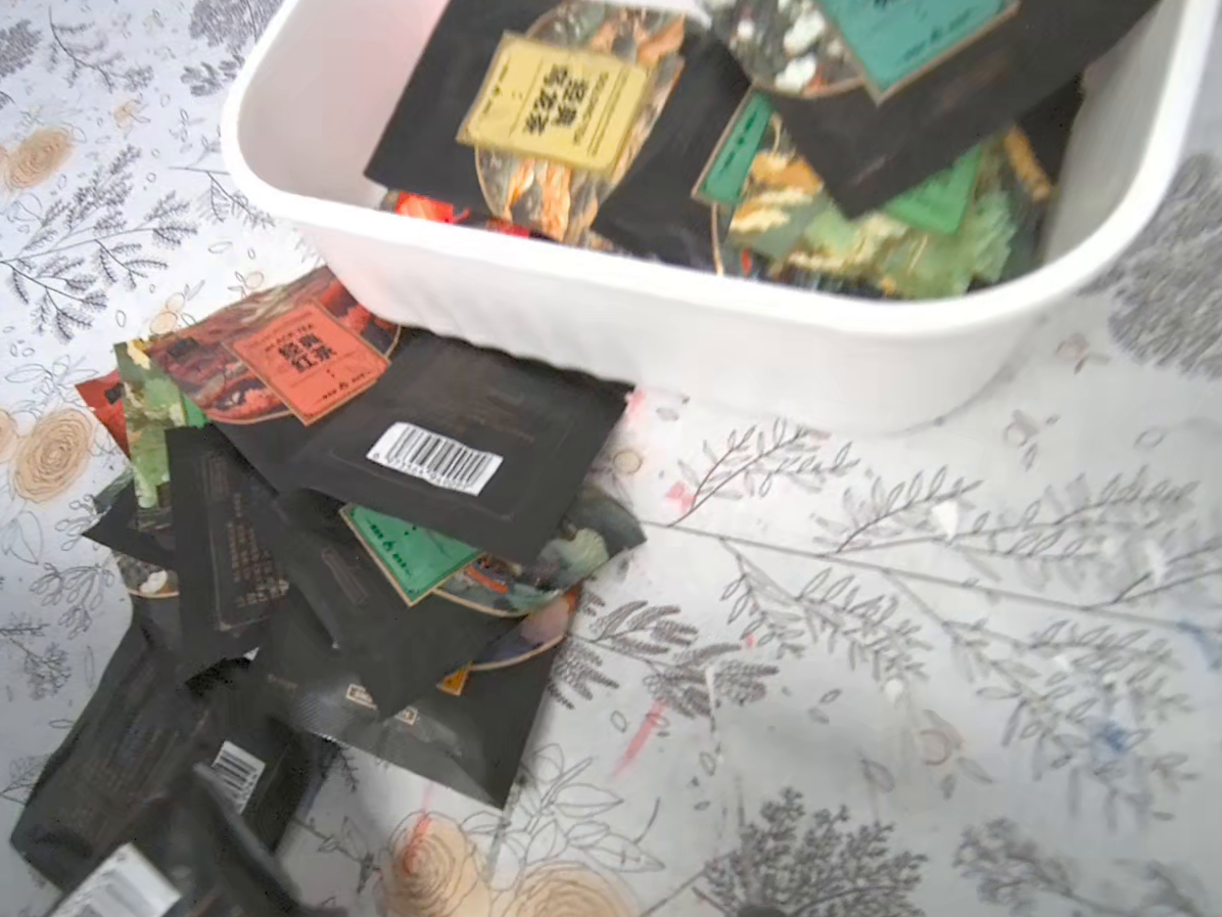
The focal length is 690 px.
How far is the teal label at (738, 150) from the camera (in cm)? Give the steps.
True span ≈ 3.3 cm
Edge pixels: (713, 204), (764, 97)
Span in pixels = √((764 - 713)² + (204 - 97)²) = 119 px
Depth = focal length × true span / span in pixels = 690 × 3.3 / 119 = 19.1 cm
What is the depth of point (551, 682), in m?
0.195
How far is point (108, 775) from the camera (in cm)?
21.4
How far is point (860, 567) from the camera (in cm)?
18.4
